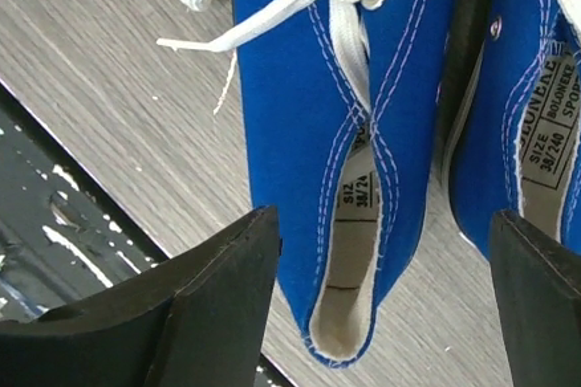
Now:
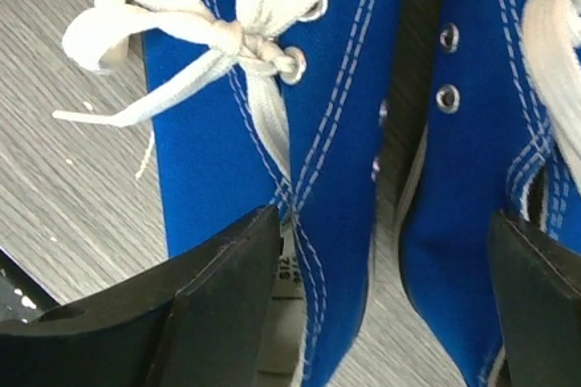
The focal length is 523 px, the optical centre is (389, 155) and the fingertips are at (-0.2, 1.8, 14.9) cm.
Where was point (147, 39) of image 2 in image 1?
out of view
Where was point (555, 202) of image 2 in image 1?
out of view
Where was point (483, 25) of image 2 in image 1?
out of view
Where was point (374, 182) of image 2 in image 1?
[436, 104]
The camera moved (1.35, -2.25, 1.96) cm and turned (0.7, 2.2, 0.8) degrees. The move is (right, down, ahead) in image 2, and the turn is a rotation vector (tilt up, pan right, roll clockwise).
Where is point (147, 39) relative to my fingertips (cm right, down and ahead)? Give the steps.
In image 1: out of view, so can't triangulate
Estimated depth ≈ 15.6 cm
Right of the camera = (x − centre x) × depth / focal length = (147 − 389) × 15.6 / 523 = -7.2 cm
Down from the camera = (y − centre y) × depth / focal length = (39 − 155) × 15.6 / 523 = -3.5 cm
Offset = (right, down, depth) − fingertips = (-7.2, -3.5, 15.6) − (-0.2, 1.8, 14.9) = (-7.0, -5.3, 0.7) cm
Between the fingers? no
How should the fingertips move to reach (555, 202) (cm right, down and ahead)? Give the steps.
In image 1: out of view, so can't triangulate
Estimated depth ≈ 14.1 cm
Right of the camera = (x − centre x) × depth / focal length = (555 − 389) × 14.1 / 523 = 4.5 cm
Down from the camera = (y − centre y) × depth / focal length = (202 − 155) × 14.1 / 523 = 1.3 cm
Offset = (right, down, depth) − fingertips = (4.5, 1.3, 14.1) − (-0.2, 1.8, 14.9) = (4.7, -0.5, -0.8) cm
Between the fingers? maybe
